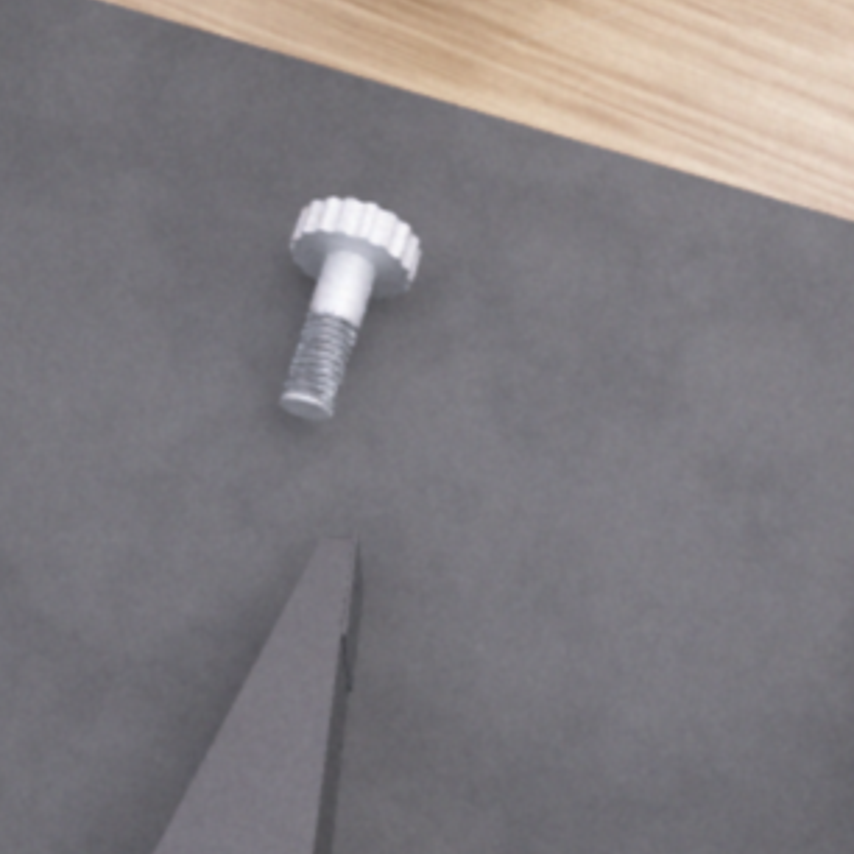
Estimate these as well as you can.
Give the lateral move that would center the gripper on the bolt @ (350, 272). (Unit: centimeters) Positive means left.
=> 4.5
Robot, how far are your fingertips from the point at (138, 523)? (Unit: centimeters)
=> 7.6
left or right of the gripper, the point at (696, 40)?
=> right
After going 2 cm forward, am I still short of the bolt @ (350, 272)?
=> Yes
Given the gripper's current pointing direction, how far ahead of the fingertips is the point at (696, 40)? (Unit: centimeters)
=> 9.9
